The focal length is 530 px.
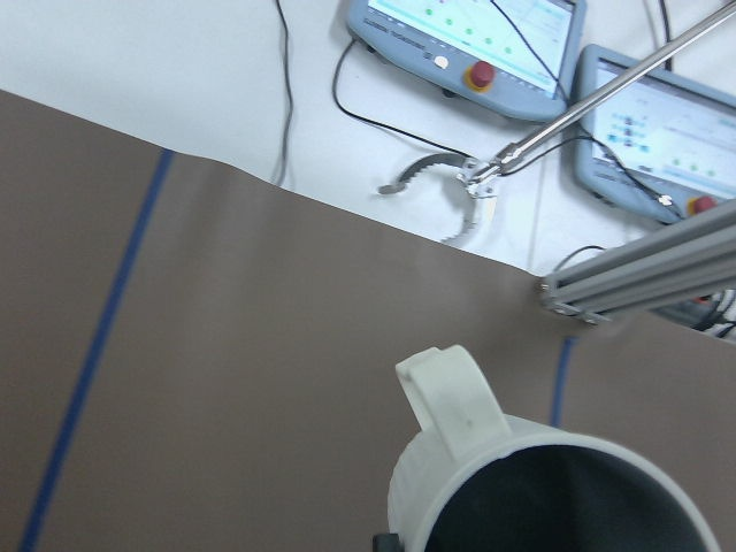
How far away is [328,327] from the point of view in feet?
1.56

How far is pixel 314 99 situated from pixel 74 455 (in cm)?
44.3

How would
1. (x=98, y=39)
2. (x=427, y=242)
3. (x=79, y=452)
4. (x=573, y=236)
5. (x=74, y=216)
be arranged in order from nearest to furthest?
(x=79, y=452), (x=74, y=216), (x=427, y=242), (x=98, y=39), (x=573, y=236)

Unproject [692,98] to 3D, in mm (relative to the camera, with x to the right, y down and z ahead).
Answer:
(483, -270, 794)

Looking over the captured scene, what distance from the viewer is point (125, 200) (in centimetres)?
44.1

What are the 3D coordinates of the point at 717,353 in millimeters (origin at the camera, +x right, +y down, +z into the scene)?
(400, 86, 612)

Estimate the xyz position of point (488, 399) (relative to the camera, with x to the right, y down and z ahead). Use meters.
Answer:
(0.037, 0.037, 0.164)

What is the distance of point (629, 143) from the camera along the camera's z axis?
73.6 cm

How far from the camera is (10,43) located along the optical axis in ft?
1.74

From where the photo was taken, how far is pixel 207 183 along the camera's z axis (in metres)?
0.46

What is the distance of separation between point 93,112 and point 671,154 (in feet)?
2.43

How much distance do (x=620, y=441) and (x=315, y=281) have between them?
0.35 meters

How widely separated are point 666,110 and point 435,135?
1.211 ft

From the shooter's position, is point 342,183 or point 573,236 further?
point 573,236

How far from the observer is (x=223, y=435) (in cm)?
43.0

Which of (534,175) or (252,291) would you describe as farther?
(534,175)

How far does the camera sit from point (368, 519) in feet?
1.48

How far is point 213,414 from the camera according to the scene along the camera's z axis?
16.97 inches

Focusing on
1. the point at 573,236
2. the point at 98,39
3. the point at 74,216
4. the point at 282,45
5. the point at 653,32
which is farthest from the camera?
the point at 653,32

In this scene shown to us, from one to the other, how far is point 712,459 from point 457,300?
342mm

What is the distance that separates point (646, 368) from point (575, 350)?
0.307 feet

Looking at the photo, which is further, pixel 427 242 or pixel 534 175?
pixel 534 175

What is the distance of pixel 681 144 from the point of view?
0.77 m
